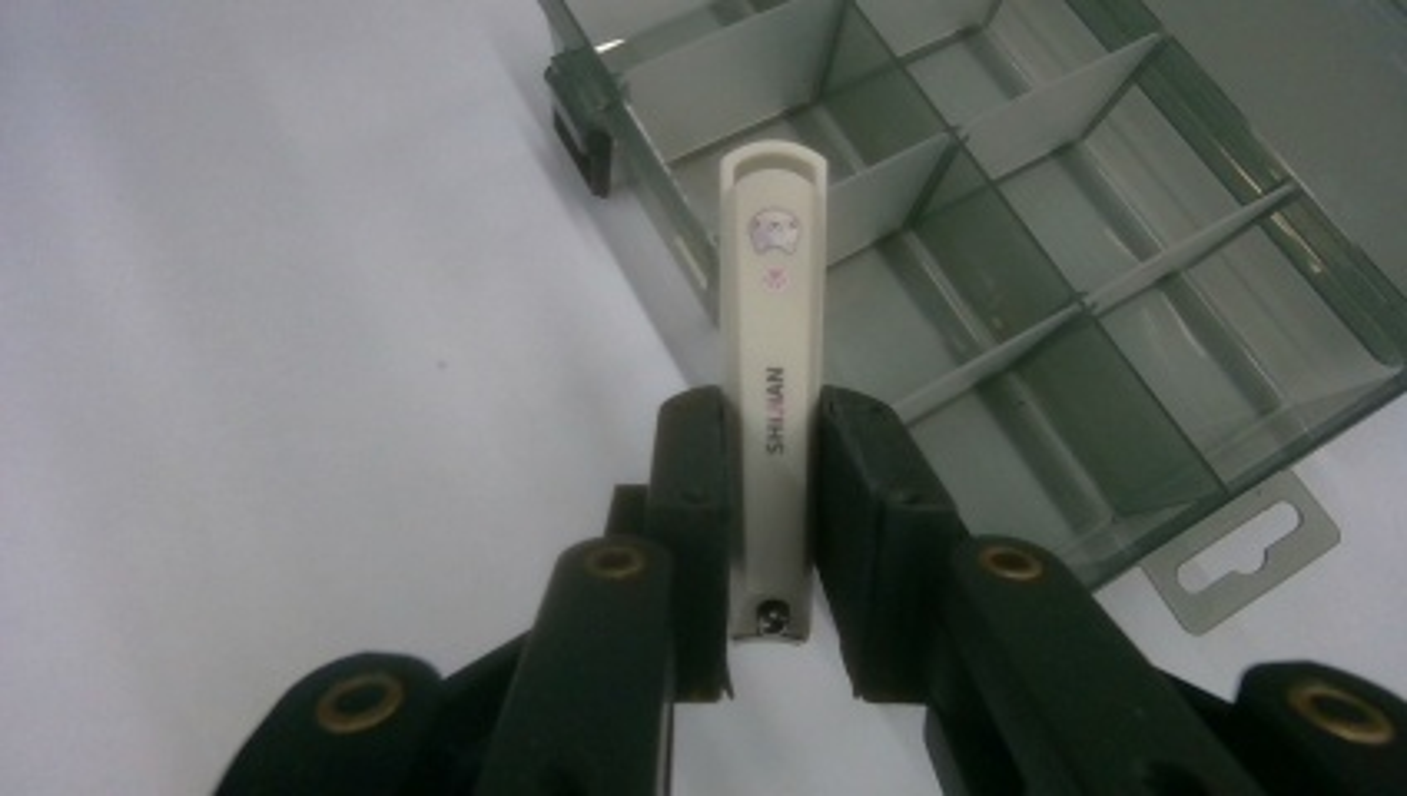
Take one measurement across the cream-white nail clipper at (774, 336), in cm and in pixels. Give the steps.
Physical size ≈ 6.2 cm
Edges: (774, 140), (774, 638)
Apparent size = 638 - 140 = 498 px
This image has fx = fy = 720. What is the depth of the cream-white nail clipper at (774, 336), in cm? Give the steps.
Distance from the camera = focal length · physical size / apparent size = 720 · 6.2 / 498 = 9.0 cm
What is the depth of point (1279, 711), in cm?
5.3
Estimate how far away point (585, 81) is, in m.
0.17
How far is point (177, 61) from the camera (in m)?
0.21
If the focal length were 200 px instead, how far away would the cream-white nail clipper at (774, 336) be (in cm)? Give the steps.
Distance from the camera = focal length · physical size / apparent size = 200 · 6.2 / 498 = 2.5 cm
